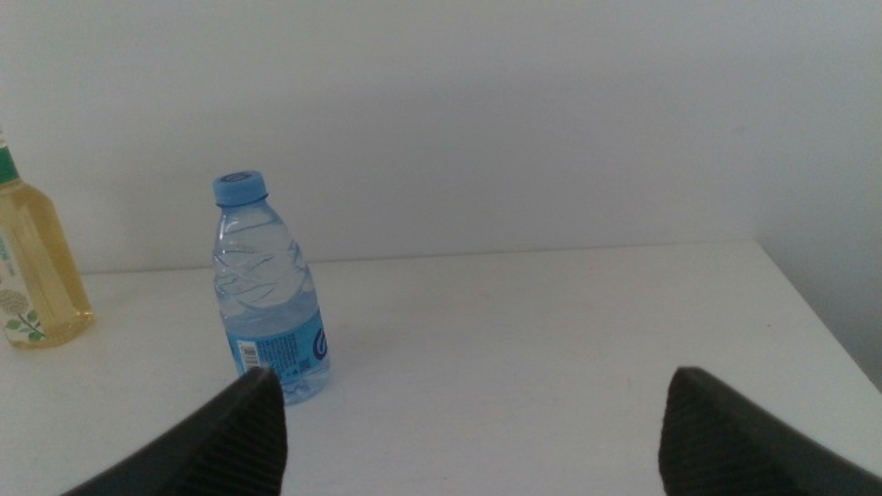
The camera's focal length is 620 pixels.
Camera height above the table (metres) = 0.265
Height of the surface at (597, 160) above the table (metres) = 0.093
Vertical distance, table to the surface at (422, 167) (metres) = 0.096
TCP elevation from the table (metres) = 0.189
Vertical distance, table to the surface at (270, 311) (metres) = 0.073
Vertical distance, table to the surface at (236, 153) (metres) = 0.121
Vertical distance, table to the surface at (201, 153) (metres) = 0.123
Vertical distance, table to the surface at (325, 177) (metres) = 0.091
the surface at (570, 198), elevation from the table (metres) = 0.056
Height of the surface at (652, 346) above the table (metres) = 0.000
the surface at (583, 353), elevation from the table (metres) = 0.000
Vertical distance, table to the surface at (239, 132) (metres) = 0.142
